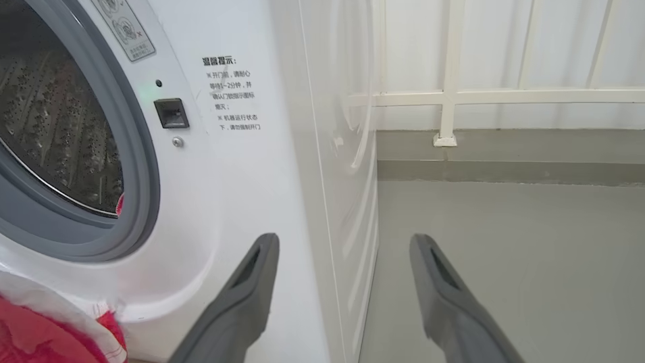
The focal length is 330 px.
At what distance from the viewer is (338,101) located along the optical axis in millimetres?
345

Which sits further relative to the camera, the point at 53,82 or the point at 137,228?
the point at 53,82

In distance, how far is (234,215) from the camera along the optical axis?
0.270 meters

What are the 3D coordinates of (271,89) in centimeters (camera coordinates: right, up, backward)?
(-3.2, 5.7, -21.4)

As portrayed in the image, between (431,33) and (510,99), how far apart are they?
339 mm

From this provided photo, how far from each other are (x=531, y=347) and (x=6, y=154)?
0.864 m

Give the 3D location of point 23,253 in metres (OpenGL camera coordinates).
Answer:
(-0.384, -0.092, -0.417)

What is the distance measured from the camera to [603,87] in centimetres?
103.2

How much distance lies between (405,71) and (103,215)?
103.8 centimetres

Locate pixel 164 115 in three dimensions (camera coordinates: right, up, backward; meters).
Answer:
(-0.122, 0.050, -0.264)

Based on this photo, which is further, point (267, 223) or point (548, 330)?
point (548, 330)

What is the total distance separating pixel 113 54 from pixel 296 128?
14.8 cm

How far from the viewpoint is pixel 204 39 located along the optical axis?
209 millimetres

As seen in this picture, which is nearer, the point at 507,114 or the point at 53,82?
the point at 53,82

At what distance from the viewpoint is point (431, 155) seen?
1112 millimetres

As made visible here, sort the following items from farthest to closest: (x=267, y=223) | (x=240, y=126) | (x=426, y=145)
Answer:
(x=426, y=145), (x=267, y=223), (x=240, y=126)

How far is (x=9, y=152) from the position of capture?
45.5 centimetres

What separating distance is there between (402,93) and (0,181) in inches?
41.97

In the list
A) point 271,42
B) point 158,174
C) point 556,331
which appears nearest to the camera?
point 271,42

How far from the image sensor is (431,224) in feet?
2.917

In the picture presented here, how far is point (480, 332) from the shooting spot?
0.067 metres

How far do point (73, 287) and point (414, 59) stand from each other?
112.8 cm

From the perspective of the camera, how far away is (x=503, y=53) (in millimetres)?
1109
